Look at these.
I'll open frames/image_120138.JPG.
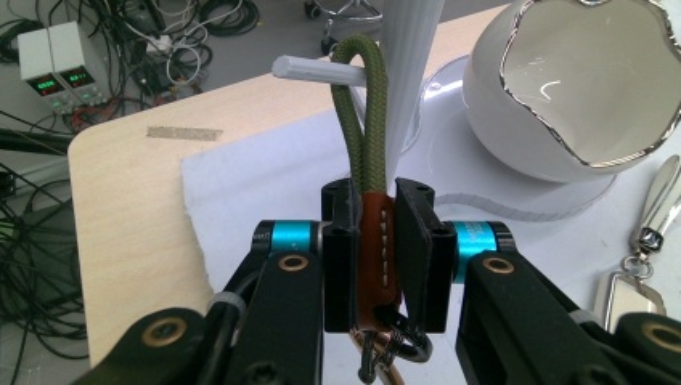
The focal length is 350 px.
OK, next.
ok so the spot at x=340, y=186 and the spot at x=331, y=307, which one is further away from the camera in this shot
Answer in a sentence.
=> Ranking the spot at x=340, y=186 and the spot at x=331, y=307 by depth, the farther comes out as the spot at x=340, y=186.
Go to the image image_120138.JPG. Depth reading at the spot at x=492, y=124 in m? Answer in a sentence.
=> The spot at x=492, y=124 lies at roughly 0.225 m from the camera.
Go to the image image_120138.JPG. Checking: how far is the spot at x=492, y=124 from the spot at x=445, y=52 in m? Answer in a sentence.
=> In the real scene, the spot at x=492, y=124 and the spot at x=445, y=52 are separated by 0.178 m, point to point.
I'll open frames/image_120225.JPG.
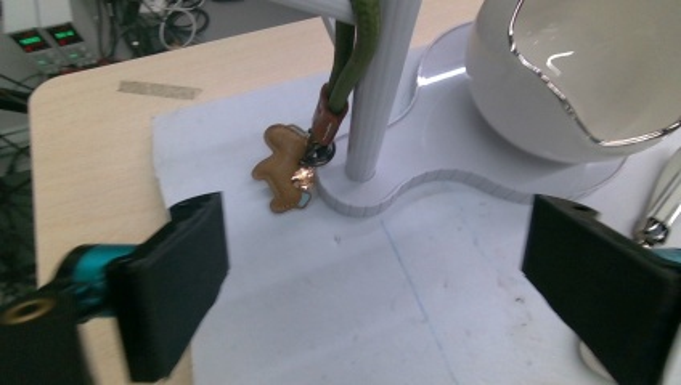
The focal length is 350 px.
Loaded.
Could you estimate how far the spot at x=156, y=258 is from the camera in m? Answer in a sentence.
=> From the viewpoint of this photo, the spot at x=156, y=258 is 0.065 m away.
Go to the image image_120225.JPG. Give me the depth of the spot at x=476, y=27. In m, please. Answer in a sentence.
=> The z-distance from the camera to the spot at x=476, y=27 is 0.209 m.
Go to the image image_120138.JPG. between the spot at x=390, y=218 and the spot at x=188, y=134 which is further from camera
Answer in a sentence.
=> For the spot at x=390, y=218 versus the spot at x=188, y=134, the deeper object is the spot at x=188, y=134.
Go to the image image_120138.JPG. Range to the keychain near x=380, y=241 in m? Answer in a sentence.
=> The z-distance from the camera to the keychain near x=380, y=241 is 0.098 m.
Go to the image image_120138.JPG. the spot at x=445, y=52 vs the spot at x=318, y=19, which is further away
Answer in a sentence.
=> Of the spot at x=445, y=52 and the spot at x=318, y=19, the one farther from the camera is the spot at x=318, y=19.
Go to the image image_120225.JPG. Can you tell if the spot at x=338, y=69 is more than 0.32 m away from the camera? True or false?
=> False.
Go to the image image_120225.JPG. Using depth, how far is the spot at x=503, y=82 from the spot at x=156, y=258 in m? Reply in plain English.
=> Straight-line distance, the spot at x=503, y=82 to the spot at x=156, y=258: 0.193 m.
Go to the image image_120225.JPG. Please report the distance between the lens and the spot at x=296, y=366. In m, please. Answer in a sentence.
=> The spot at x=296, y=366 has a depth from the camera of 0.196 m.
